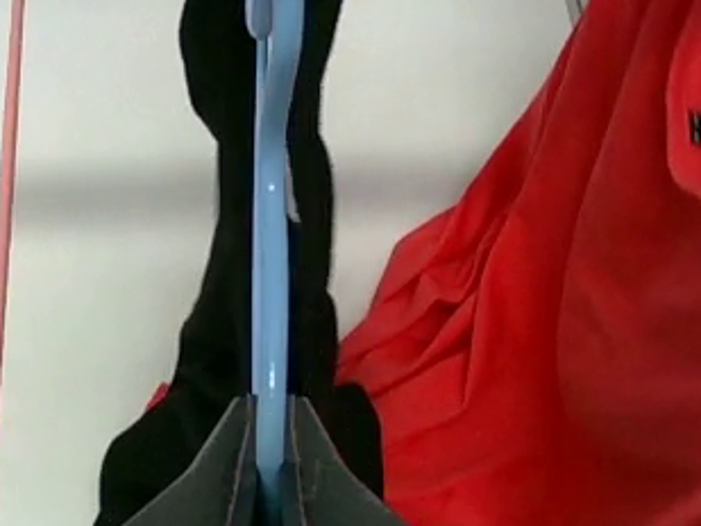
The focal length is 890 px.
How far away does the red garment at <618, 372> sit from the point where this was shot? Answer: 38.9 centimeters
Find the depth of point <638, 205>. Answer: 41.0 centimeters
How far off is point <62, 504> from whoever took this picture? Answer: 51.1 centimeters
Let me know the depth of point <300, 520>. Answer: 9.1 centimeters
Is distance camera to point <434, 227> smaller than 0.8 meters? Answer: yes
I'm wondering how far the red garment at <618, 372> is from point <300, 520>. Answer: 32.1 centimeters
